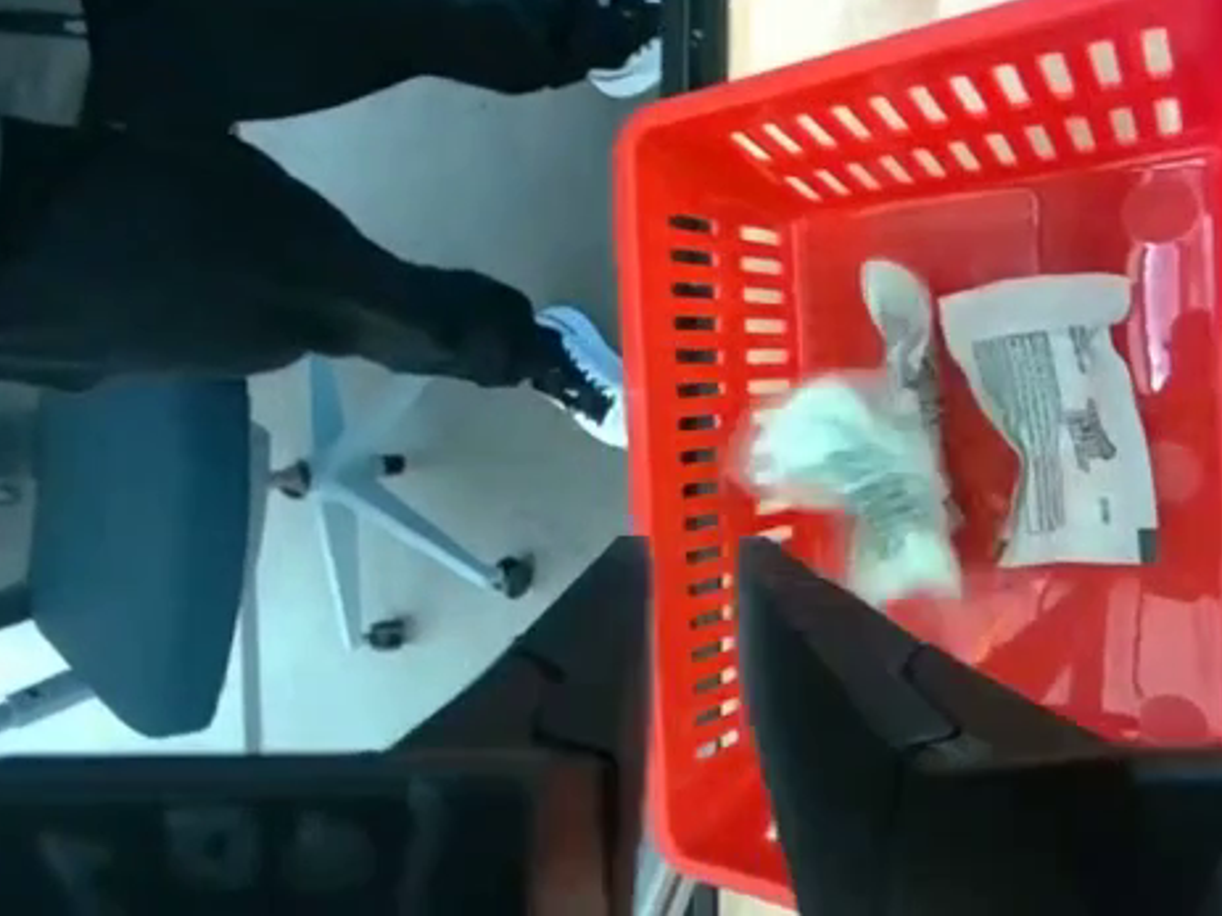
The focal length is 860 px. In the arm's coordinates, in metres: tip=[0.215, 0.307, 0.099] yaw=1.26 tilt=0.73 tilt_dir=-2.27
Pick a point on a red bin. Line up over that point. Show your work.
Red bin: pixel (661, 310)
Where the gripper would land: (968, 488)
Offset right in the picture ≈ -0.047 m
Offset up in the picture ≈ 0.036 m
Picture right, in the arm's axes = (cos(yaw), sin(yaw)) = (cos(1.26), sin(1.26)) = (0.306, 0.952)
Picture up, in the arm's axes = (-sin(yaw), cos(yaw)) = (-0.952, 0.306)
Move = offset right × picture right + offset up × picture up = -0.047 × (0.306, 0.952) + 0.036 × (-0.952, 0.306) = (-0.049, -0.034) m
Goal = tip + move = (0.215, 0.307) + (-0.049, -0.034) = (0.166, 0.273) m
Distance to move = √((-0.049)² + (-0.034)²) = 0.060 m
Lined up to begin with (within 0.02 m)? 0.060 ≥ 0.02, so no
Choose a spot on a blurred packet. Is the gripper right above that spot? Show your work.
Blurred packet: pixel (845, 479)
Where the gripper would land: (968, 488)
Offset right in the picture ≈ -0.024 m
Offset up in the picture ≈ 0.001 m
Picture right, in the arm's axes = (cos(yaw), sin(yaw)) = (cos(1.26), sin(1.26)) = (0.306, 0.952)
Picture up, in the arm's axes = (-sin(yaw), cos(yaw)) = (-0.952, 0.306)
Move = offset right × picture right + offset up × picture up = -0.024 × (0.306, 0.952) + 0.001 × (-0.952, 0.306) = (-0.008, -0.023) m
Goal = tip + move = (0.215, 0.307) + (-0.008, -0.023) = (0.207, 0.284) m
Distance to move = √((-0.008)² + (-0.023)²) = 0.024 m
Lined up (within 0.02 m)? 0.024 ≥ 0.02, so no
